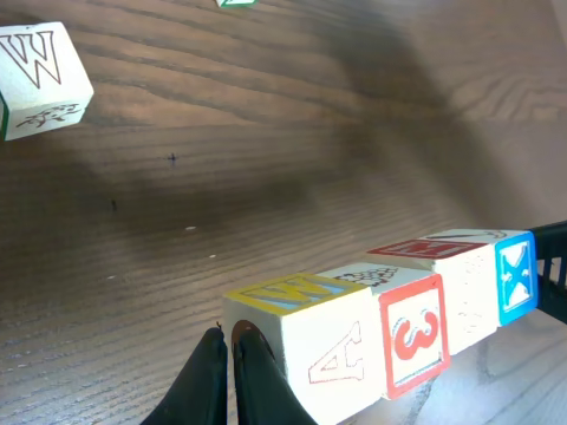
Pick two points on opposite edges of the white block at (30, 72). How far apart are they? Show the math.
Real size ≈ 3.8 cm
Endpoints: (19, 26), (45, 131)
Size in the image = √((45 − 19)² + (131 − 26)²) = 108 px
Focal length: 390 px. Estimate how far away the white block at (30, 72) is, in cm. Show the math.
Depth = focal length × real size ÷ size in the image = 390 × 3.8 ÷ 108 = 13.7 cm
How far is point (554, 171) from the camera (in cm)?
49.6
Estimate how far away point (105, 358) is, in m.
0.154
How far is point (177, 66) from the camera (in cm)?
20.1
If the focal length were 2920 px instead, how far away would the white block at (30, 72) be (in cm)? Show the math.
Depth = focal length × real size ÷ size in the image = 2920 × 3.8 ÷ 108 = 102.7 cm
